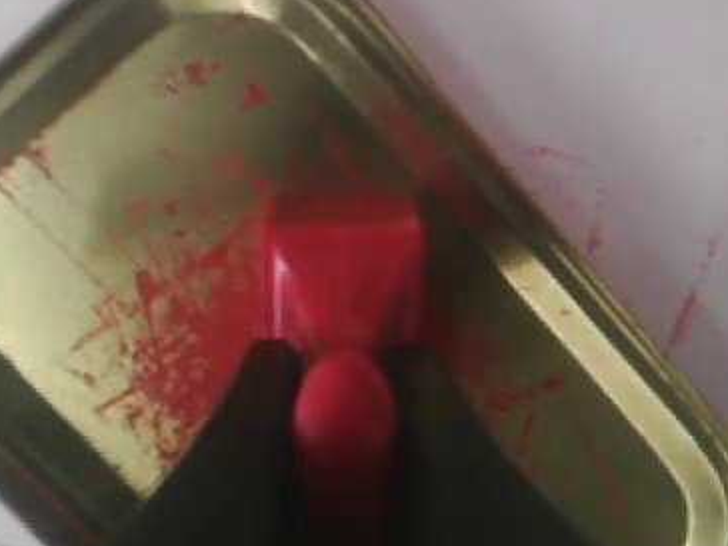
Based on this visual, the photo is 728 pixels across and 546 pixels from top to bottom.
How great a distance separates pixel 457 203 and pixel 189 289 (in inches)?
1.66

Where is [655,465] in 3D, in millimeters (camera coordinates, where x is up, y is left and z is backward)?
(-28, -43, -152)

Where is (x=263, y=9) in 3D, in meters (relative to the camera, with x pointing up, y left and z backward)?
(0.038, 0.014, -0.138)

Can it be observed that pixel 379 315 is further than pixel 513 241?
No

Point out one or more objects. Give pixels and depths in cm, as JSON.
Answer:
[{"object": "red stamp", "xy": [345, 275], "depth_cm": 11.4}]

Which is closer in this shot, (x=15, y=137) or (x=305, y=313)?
(x=305, y=313)

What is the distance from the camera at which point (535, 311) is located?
0.15m

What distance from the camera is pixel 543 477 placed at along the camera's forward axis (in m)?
0.15

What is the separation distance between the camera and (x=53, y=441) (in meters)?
0.15

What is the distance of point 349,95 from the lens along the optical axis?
14.0 cm

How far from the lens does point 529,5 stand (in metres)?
0.14

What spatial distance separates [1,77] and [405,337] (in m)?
0.07

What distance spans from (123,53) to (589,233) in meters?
0.07

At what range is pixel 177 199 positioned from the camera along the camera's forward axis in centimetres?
14.5

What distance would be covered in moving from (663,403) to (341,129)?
62mm

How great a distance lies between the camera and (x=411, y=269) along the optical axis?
0.12 meters

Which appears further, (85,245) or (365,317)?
(85,245)

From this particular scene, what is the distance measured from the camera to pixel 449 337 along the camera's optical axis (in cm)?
14.8
